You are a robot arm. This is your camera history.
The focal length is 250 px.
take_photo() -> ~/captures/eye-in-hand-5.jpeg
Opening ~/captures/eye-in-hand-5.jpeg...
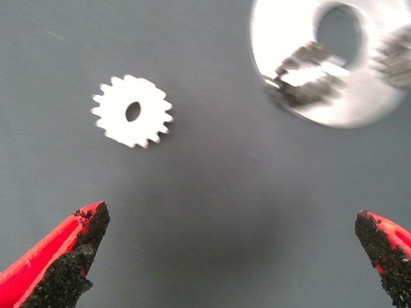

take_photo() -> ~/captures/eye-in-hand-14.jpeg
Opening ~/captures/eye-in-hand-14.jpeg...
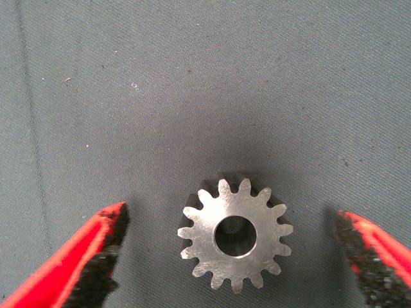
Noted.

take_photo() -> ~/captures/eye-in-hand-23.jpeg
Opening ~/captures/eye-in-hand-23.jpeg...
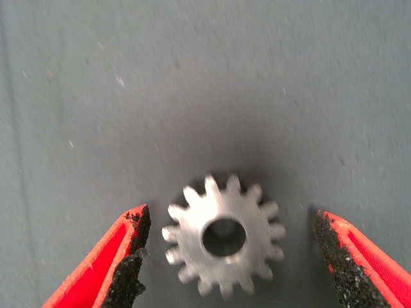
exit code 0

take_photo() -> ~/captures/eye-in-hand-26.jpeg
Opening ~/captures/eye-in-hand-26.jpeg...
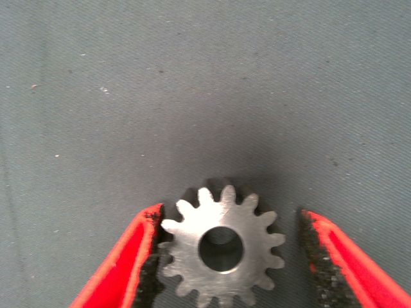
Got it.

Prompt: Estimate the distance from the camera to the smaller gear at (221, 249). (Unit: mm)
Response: 100

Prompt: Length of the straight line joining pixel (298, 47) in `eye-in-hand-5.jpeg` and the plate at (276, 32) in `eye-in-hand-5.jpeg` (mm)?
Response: 21

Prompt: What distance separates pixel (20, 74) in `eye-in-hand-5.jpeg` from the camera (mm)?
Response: 164

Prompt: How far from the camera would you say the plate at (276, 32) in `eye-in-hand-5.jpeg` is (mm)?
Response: 194

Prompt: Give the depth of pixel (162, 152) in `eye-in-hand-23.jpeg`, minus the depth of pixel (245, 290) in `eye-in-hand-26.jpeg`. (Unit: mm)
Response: 28

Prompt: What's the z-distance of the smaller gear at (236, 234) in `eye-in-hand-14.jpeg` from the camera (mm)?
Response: 115

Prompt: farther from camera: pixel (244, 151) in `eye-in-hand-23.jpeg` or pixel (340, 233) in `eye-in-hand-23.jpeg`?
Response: pixel (244, 151) in `eye-in-hand-23.jpeg`

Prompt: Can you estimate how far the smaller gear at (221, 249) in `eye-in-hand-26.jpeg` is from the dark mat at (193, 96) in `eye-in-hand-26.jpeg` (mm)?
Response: 64

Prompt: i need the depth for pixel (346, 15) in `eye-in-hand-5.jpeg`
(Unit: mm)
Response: 208

